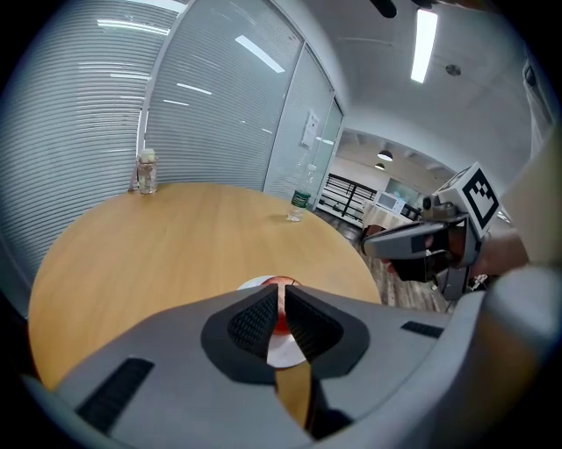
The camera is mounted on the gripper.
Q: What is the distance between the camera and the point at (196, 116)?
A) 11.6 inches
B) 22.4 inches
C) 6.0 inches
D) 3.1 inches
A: B)
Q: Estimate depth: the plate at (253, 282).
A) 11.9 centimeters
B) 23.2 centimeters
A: B)
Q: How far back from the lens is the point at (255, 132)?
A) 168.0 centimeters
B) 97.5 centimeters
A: B)
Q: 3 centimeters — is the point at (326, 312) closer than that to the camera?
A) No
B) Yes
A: A)
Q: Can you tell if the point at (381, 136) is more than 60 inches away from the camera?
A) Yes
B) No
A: A)
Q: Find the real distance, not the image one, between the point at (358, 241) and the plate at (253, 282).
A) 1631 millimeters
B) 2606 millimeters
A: B)
